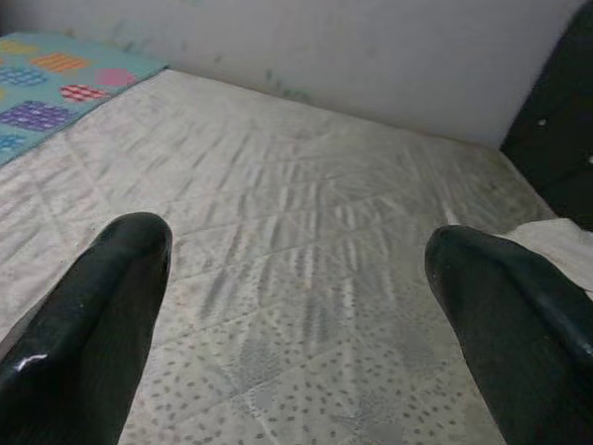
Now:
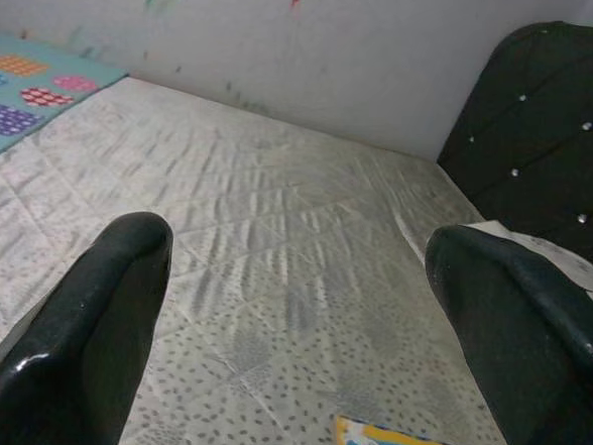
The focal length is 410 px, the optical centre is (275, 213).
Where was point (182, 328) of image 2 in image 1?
[185, 335]
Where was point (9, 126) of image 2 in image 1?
[44, 122]
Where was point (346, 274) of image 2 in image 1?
[380, 278]
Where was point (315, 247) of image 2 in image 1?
[347, 247]
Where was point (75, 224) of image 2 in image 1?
[91, 221]
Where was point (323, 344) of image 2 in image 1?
[344, 359]
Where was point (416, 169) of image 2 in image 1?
[474, 158]
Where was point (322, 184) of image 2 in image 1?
[362, 176]
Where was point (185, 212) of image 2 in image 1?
[206, 208]
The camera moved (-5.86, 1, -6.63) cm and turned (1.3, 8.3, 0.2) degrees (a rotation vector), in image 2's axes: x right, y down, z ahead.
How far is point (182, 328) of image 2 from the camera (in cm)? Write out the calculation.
Match in image 1: (185, 335)
Lens distortion: small
With the camera's turn undone = (185, 335) rotated by (-1.3, -8.3, -0.2) degrees = (120, 351)
Parallax in x = 120 - 182 = -62 px
Pixels from centre = 120 - 275 = -155 px
Depth = (focal length · move right - pixels from centre · move ahead) / parallax = (410 · (-5.86) - (-155) · (-6.63)) / (-62) = (-2402.6 - 1027.65) / (-62) = -3430.25 / (-62) = 55.3 cm
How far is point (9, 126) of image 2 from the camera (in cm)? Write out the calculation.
Match in image 1: (44, 122)
Lens distortion: small
With the camera's turn undone = (44, 122) rotated by (-1.3, -8.3, -0.2) degrees = (-41, 124)
Parallax in x = -41 - 9 = -50 px
Pixels from centre = -41 - 275 = -316 px
Depth = (focal length · move right - pixels from centre · move ahead) / parallax = (410 · (-5.86) - (-316) · (-6.63)) / (-50) = (-2402.6 - 2095.08) / (-50) = -4497.68 / (-50) = 90.0 cm
